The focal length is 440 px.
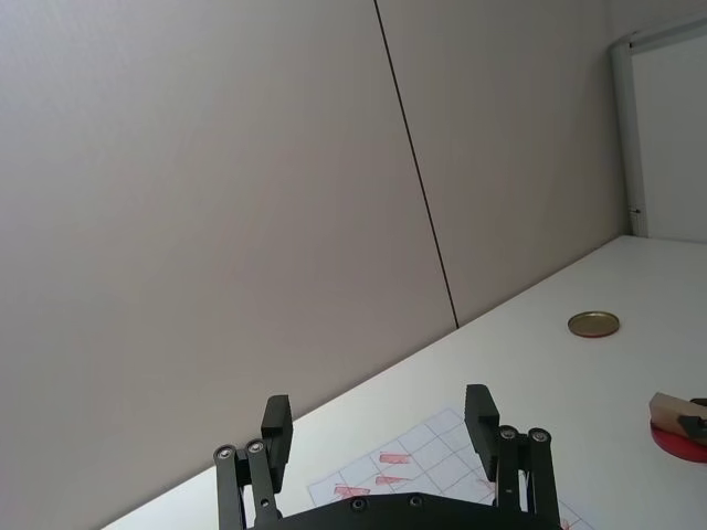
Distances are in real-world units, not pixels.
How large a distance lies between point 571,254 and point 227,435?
25.74 inches

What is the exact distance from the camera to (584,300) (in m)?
0.66

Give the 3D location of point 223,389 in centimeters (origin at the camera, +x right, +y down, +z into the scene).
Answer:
(-16.1, 16.0, 53.0)

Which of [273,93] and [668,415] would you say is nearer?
[668,415]

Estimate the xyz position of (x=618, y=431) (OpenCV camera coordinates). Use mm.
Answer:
(258, 170, 423)

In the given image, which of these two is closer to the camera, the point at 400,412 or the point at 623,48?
the point at 400,412

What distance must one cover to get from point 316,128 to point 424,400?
36.5 cm

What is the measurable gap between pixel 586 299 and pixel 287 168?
488 millimetres

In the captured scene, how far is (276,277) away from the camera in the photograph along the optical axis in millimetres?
546

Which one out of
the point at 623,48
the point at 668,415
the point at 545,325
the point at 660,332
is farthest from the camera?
the point at 623,48

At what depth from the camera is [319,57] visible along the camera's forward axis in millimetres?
539

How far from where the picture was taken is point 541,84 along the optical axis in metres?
0.71

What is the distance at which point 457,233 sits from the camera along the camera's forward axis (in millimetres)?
668

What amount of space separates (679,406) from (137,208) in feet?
1.84

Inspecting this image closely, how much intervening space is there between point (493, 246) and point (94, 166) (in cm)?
56.1

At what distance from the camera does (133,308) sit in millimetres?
475

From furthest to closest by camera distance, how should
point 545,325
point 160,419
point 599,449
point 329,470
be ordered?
point 545,325, point 160,419, point 329,470, point 599,449

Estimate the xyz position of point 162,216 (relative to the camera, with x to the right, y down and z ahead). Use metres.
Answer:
(-0.212, -0.046, 0.478)

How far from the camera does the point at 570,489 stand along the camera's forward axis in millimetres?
379

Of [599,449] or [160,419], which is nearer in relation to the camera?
[599,449]

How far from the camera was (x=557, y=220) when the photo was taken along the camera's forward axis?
0.77m

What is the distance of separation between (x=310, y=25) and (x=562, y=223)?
0.54 metres

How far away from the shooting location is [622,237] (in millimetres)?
844
